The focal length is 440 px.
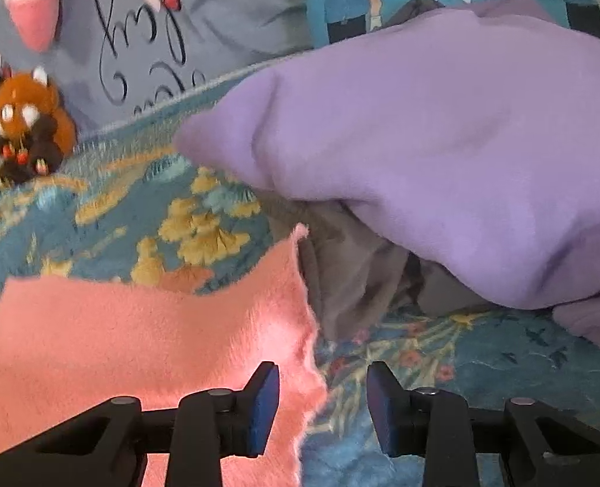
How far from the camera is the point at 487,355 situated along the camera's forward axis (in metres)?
0.216

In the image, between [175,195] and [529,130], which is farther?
[175,195]

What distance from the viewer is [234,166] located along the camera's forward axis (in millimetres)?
271

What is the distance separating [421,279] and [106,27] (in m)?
0.767

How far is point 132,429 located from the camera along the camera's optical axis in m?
0.075

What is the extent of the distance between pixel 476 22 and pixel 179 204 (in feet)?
1.053

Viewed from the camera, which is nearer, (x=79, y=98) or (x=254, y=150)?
(x=254, y=150)

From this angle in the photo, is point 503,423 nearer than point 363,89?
Yes

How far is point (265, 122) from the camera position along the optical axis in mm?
243

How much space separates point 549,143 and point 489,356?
117 mm

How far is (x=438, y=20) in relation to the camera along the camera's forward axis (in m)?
0.238

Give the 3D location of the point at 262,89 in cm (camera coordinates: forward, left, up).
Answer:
(24.6, 2.3, 9.1)

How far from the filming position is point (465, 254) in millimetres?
185

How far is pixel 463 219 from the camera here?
0.588ft

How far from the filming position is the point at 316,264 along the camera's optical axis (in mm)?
216

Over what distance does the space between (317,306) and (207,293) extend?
0.431 feet

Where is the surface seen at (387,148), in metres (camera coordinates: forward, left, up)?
(0.196, -0.040, 0.044)

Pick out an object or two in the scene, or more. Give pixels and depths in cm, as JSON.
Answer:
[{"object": "small orange plush toy", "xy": [29, 126], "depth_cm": 70.2}, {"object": "grey-brown cloth", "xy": [359, 267], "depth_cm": 21.0}, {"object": "purple garment", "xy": [470, 167], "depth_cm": 17.6}]
